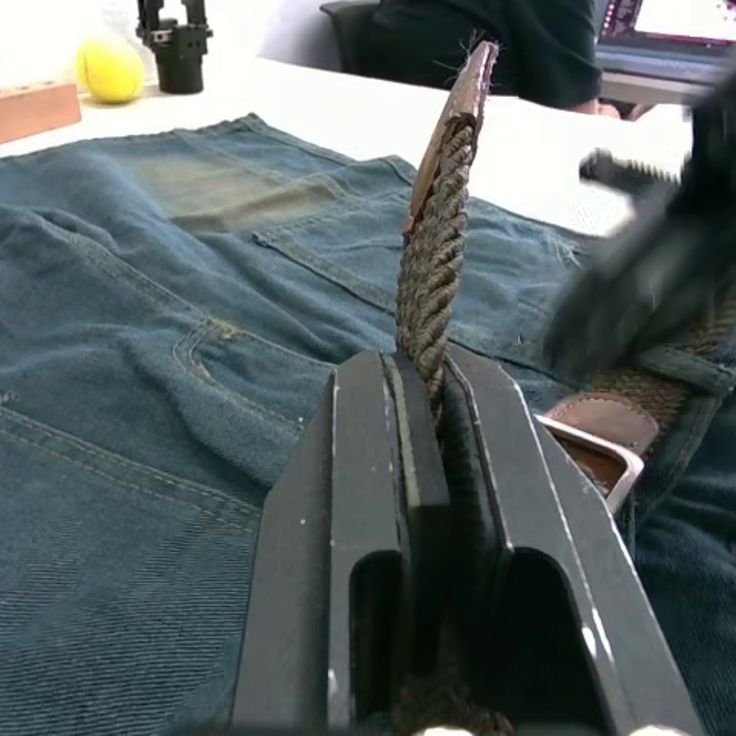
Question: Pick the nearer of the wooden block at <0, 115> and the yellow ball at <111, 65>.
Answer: The wooden block is closer to the camera.

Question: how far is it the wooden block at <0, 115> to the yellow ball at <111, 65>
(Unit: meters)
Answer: About 0.159 m apart.

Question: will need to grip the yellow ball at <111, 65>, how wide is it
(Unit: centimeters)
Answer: I'd put it at 6.4 cm.

